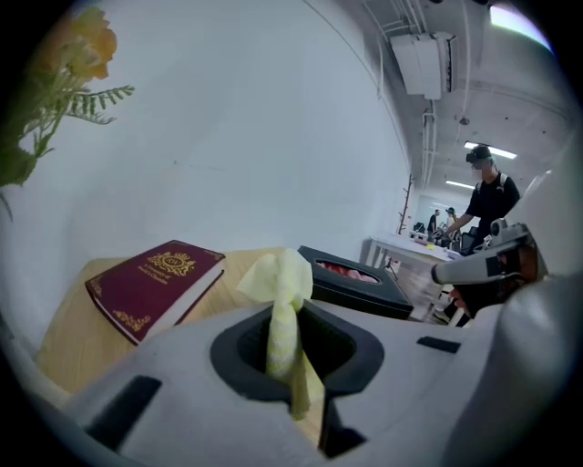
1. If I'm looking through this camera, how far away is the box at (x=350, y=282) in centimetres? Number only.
19
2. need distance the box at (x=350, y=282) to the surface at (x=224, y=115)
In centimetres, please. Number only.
47
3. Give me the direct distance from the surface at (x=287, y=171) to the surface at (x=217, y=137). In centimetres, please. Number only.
25
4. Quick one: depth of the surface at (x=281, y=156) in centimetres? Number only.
42
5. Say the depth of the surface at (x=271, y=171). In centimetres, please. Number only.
42
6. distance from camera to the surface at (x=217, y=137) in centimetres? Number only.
28
